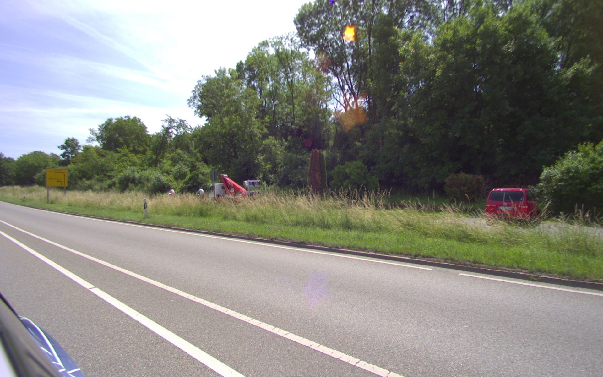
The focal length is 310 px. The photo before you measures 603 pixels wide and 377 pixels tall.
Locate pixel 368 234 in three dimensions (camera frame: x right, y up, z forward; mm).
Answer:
(1954, -1247, 8537)

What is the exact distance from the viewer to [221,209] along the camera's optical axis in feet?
54.8

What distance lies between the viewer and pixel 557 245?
21.6 feet

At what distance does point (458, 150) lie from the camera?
27874 millimetres

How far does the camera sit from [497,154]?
25637 millimetres

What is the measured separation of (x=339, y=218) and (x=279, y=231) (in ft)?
6.61

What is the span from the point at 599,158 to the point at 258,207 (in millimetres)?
16002

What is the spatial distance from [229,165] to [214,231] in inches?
1211

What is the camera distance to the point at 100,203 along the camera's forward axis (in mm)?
25369

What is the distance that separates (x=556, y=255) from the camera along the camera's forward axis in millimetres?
5850

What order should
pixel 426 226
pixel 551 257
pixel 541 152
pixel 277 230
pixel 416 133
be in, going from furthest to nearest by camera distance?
pixel 416 133, pixel 541 152, pixel 277 230, pixel 426 226, pixel 551 257

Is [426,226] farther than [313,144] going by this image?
No

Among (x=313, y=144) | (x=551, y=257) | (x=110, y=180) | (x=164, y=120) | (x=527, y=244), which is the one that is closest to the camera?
(x=551, y=257)

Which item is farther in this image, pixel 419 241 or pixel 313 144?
pixel 313 144

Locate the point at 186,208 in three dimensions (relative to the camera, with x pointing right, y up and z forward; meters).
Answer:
(-5.78, -1.08, 16.40)

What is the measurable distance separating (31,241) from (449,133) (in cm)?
2640

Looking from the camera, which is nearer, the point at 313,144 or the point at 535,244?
the point at 535,244

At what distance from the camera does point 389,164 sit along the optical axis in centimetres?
3032

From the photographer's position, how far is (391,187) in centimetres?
3308

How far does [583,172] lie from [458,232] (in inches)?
450

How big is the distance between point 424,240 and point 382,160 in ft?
81.9

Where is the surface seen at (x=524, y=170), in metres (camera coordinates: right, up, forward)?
(17.20, 1.22, 23.69)

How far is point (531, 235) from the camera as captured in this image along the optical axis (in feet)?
23.4
